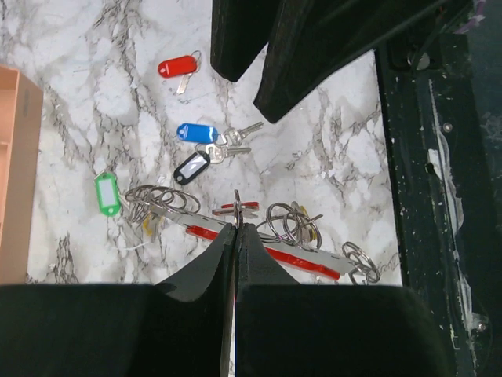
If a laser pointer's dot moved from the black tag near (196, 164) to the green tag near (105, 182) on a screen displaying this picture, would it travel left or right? Left.
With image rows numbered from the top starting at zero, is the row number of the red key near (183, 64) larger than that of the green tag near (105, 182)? No.
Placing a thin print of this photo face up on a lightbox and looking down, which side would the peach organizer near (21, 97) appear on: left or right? Left.
